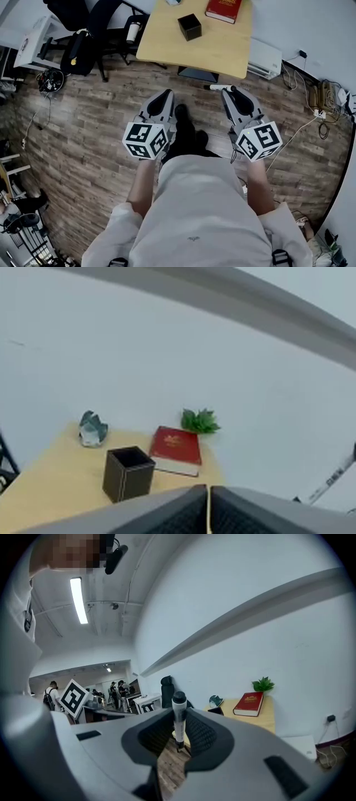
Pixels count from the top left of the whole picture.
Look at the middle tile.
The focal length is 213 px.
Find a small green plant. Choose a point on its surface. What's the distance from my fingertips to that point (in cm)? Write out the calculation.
Where the fingertips would meet: pixel (224, 479), depth ≈ 11.0 cm
Small green plant: pixel (200, 419), depth ≈ 95.0 cm
Forward = object depth - fingertip depth = 95.0 - 11.0 = 84.0 cm
Right of the fingertips ≈ -4.9 cm
Down from the fingertips ≈ 12.1 cm
Total distance = √(forward² + right² + down²) = √(84.0² + (-4.9)² + 12.1²) = 85.0 cm
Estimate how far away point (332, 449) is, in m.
1.231
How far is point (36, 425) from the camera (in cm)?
79.6
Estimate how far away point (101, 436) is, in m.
0.692
